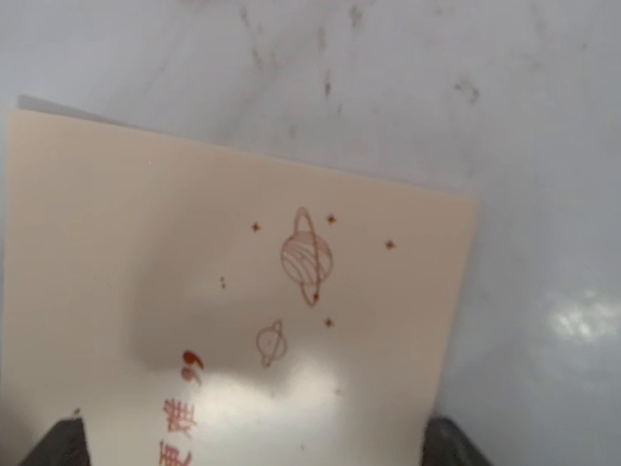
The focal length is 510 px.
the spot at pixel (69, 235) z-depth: 108 millimetres
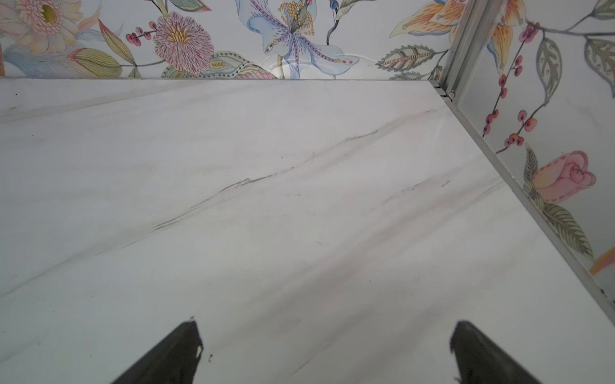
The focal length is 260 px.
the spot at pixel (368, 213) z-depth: 253 millimetres
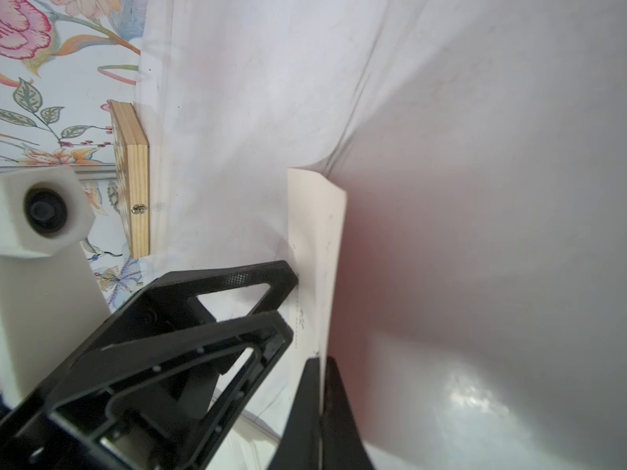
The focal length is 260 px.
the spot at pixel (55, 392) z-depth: 84 millimetres
